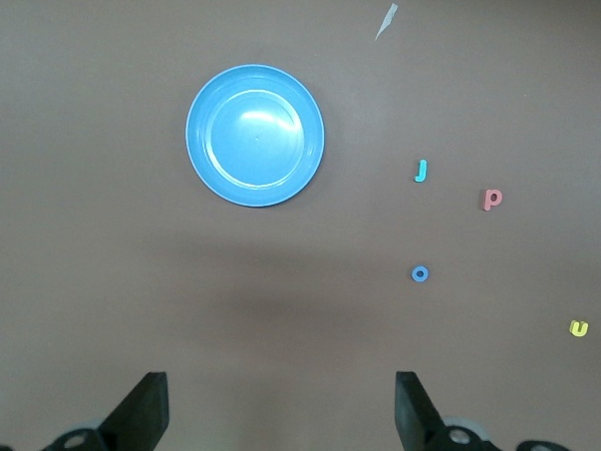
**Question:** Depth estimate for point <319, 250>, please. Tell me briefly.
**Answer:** Roughly 60.1 cm.

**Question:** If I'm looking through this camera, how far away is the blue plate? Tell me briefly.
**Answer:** Roughly 57.2 cm from the viewpoint.

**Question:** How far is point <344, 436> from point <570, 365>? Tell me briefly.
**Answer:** I'd say 39.4 cm.

